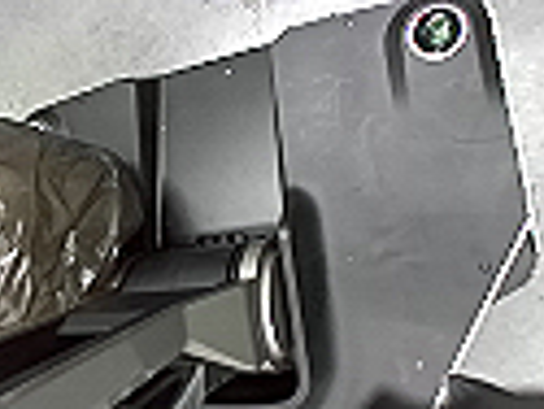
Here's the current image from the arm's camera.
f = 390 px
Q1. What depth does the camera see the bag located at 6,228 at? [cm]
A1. I'd estimate 29.6 centimeters.

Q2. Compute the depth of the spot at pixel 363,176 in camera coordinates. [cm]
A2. It's 39.3 centimeters away.

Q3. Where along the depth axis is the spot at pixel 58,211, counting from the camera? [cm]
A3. That's 33.2 centimeters.

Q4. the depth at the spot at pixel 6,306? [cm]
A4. The camera is 29.7 centimeters from the spot at pixel 6,306.

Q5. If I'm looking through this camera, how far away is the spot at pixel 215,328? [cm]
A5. That's 29.1 centimeters.

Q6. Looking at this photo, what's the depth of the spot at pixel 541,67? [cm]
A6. The depth is 58.7 centimeters.

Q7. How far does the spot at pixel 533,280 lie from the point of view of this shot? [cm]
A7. Close to 59.5 centimeters.

